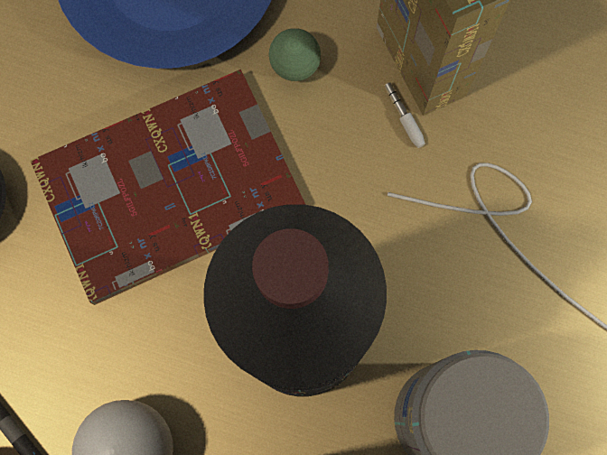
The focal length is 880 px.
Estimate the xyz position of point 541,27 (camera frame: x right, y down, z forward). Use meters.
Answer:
(0.190, -0.160, 0.700)

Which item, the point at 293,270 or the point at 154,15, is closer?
the point at 293,270

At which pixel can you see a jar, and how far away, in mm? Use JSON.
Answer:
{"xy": [471, 408], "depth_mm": 494}

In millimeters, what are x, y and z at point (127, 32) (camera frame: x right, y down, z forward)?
(-137, -152, 694)

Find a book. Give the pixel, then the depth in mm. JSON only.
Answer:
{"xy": [163, 185], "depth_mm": 663}

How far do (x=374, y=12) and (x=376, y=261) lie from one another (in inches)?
13.39

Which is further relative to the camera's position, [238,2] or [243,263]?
[238,2]

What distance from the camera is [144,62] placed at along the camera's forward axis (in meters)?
0.677

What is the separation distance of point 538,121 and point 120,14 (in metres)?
0.339

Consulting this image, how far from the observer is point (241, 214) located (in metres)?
0.657

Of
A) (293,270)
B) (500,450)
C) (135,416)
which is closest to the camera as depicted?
(293,270)

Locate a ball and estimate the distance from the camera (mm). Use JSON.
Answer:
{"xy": [294, 54], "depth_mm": 658}

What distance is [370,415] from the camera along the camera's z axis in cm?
63.9

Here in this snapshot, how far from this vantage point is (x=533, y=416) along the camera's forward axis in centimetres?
49.2

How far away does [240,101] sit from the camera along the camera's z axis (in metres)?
0.676

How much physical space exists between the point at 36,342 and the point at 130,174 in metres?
0.141

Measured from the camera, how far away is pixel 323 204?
673mm

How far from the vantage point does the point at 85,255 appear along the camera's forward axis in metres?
0.653

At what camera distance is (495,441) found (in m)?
0.490

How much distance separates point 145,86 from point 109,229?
12.0cm
